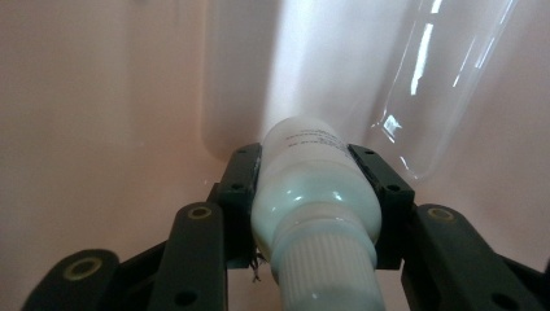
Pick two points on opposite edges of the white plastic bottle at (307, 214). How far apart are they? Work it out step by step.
Actual span ≈ 3.4 cm
Opposite edges: (252, 216), (379, 212)
Apparent span = √((379 - 252)² + (216 - 212)²) = 127 px
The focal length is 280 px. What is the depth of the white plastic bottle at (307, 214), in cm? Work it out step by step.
Distance = focal length · actual span / apparent span = 280 · 3.4 / 127 = 7.5 cm
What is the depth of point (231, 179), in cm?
8.5
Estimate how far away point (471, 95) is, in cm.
14.7
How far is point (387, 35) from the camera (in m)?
0.136
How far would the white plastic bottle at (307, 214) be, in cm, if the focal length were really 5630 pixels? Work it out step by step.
Distance = focal length · actual span / apparent span = 5630 · 3.4 / 127 = 150.7 cm
